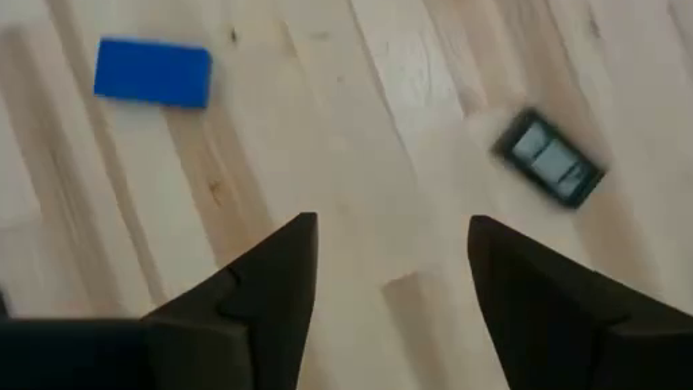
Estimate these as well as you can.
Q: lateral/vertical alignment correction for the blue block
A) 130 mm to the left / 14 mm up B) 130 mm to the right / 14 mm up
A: A
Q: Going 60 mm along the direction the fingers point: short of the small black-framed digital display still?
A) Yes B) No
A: A
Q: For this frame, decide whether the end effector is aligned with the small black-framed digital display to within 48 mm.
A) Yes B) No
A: B
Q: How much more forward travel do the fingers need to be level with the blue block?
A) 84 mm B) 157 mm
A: B
